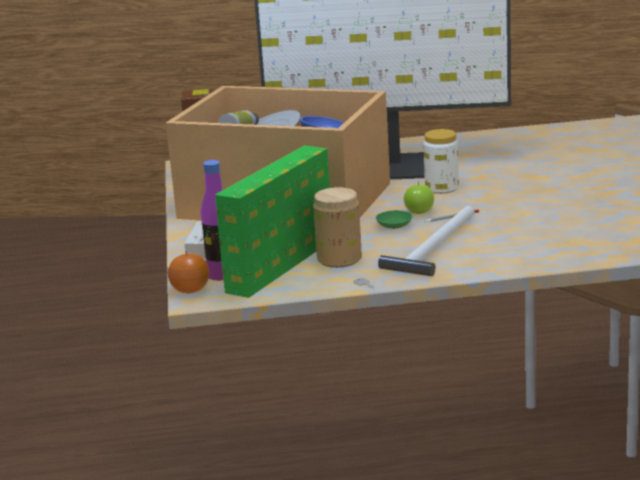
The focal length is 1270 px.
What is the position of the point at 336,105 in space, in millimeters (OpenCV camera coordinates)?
(37, -305, 2886)

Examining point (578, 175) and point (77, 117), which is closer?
point (578, 175)

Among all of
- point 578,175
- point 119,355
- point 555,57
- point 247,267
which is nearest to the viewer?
point 247,267

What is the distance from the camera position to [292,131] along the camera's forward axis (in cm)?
262.7

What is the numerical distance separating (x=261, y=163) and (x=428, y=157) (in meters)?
0.391

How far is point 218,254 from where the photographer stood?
244.7 cm

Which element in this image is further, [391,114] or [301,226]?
[391,114]

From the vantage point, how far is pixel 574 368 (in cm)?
402.4

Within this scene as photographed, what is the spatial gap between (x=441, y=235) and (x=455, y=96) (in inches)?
20.40

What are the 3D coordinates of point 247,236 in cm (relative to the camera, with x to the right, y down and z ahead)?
(-13.4, -0.6, 234.8)

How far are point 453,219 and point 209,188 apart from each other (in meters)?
0.530

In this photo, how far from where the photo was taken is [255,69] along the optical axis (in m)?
5.273

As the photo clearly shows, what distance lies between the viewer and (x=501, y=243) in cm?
255.3

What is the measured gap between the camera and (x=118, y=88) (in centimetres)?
537.7

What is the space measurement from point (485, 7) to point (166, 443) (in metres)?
1.651

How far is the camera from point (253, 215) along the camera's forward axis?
7.727 feet

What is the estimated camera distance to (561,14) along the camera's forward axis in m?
5.035
